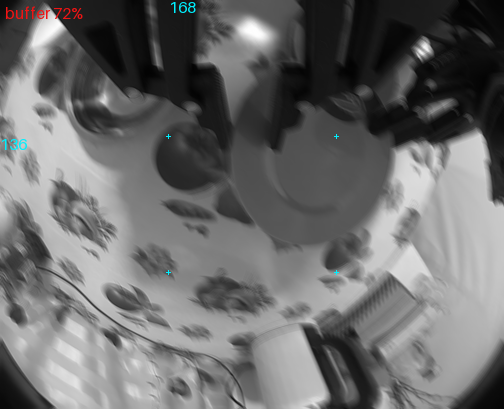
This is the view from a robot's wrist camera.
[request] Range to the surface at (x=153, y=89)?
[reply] 2.6 inches
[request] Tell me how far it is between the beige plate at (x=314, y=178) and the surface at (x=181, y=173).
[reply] 4.8 inches
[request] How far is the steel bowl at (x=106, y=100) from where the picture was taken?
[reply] 5.4 inches
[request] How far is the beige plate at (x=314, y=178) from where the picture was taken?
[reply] 5.6 inches
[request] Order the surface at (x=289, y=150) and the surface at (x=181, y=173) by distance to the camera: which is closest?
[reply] the surface at (x=289, y=150)
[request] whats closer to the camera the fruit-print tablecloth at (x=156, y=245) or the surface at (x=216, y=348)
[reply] the fruit-print tablecloth at (x=156, y=245)
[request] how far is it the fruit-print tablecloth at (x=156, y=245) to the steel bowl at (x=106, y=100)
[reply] 6.7 inches
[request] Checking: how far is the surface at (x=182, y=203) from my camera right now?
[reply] 7.5 inches
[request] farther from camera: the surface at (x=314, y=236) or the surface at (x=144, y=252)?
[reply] the surface at (x=144, y=252)
